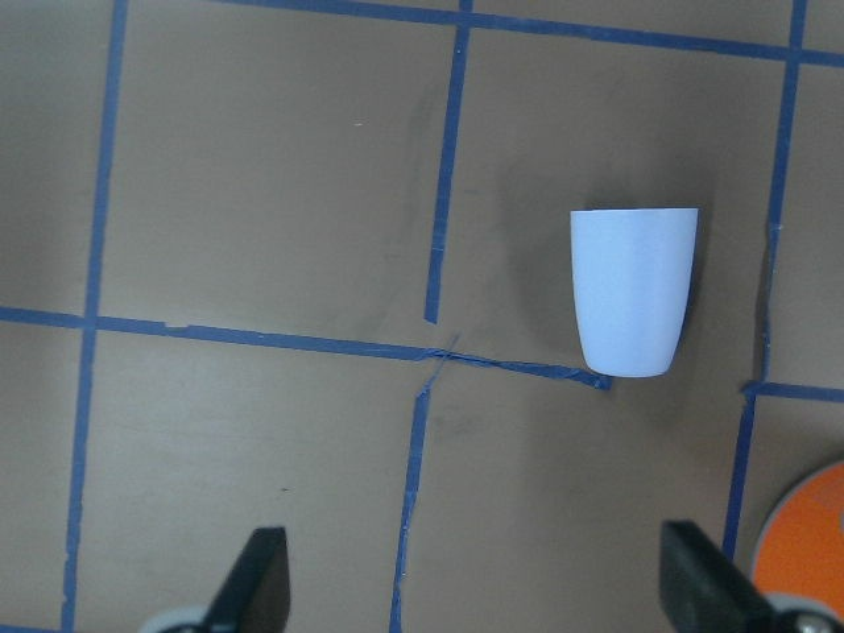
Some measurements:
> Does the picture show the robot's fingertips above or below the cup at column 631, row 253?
below
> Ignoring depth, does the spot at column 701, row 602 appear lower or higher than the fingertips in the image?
lower
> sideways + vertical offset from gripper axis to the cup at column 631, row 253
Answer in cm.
right: 11.3 cm, up: 7.4 cm
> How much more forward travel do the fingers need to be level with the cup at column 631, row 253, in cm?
roughly 22.6 cm
